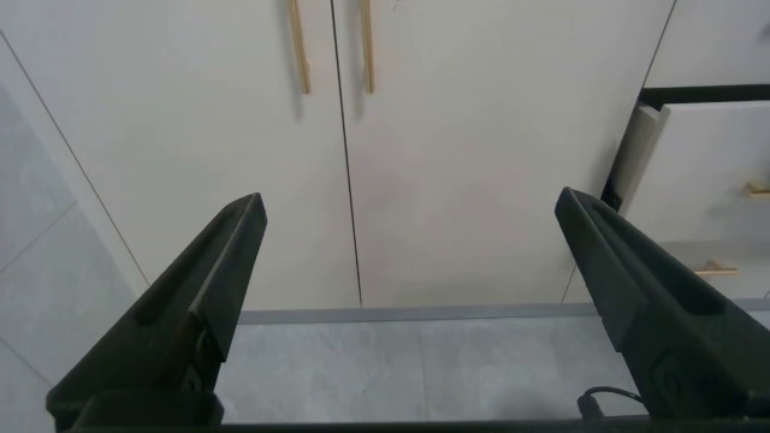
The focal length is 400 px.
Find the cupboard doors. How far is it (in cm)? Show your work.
Pixel: (483, 156)
Endpoints: (349, 153), (615, 153)
Size in the image = 615 - 349 = 266 px
Real size ≈ 40.1 cm
Depth = focal length × real size / size in the image = 400 × 40.1 / 266 = 60.3 cm
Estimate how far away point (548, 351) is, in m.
0.834
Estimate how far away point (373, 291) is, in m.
0.778
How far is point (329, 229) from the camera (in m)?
0.674
